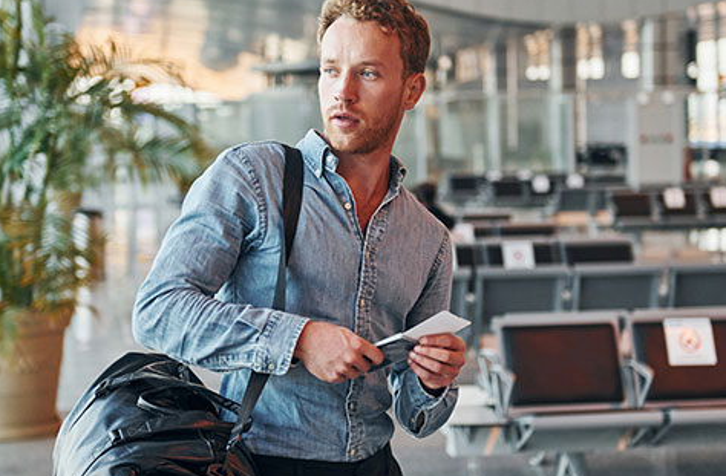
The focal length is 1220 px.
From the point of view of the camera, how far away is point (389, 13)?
2001mm

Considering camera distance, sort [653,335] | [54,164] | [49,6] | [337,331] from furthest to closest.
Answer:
1. [49,6]
2. [54,164]
3. [653,335]
4. [337,331]

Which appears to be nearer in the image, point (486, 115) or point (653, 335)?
point (653, 335)

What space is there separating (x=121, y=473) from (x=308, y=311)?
46 cm

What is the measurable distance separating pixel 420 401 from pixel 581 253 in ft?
24.6

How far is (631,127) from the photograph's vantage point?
27.3 m

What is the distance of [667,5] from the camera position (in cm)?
3216

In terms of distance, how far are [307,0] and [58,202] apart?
25.7m

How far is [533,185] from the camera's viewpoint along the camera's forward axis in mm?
21020

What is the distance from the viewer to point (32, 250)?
7057 millimetres

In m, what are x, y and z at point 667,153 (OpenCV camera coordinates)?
(6.73, -1.87, 27.34)

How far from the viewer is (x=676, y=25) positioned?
3549 cm

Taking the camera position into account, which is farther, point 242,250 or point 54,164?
point 54,164

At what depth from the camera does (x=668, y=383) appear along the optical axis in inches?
227

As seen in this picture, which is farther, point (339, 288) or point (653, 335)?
point (653, 335)

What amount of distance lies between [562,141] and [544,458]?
23.3 metres

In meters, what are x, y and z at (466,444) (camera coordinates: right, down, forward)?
(0.47, 0.94, 5.59)

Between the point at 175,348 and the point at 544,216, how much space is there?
64.2 ft

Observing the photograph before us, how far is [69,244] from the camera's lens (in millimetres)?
7115

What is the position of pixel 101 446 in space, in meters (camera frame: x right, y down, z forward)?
(-0.38, 0.31, 1.78)

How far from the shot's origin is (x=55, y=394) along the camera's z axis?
7607 mm

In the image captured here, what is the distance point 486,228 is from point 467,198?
1122cm

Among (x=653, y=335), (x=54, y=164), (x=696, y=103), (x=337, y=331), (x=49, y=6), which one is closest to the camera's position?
(x=337, y=331)
